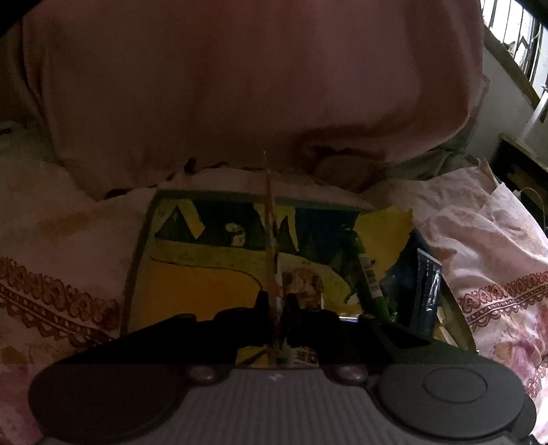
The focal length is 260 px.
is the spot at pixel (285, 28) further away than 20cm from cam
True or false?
true
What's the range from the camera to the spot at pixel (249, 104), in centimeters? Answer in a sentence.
The z-distance from the camera to the spot at pixel (249, 104) is 38.5cm.
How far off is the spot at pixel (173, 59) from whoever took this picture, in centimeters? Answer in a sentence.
From the viewpoint of this photo, the spot at pixel (173, 59) is 30.6cm away.
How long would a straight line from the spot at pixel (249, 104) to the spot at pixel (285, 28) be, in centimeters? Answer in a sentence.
In the real scene, the spot at pixel (249, 104) and the spot at pixel (285, 28) are separated by 14.6cm, point to point.
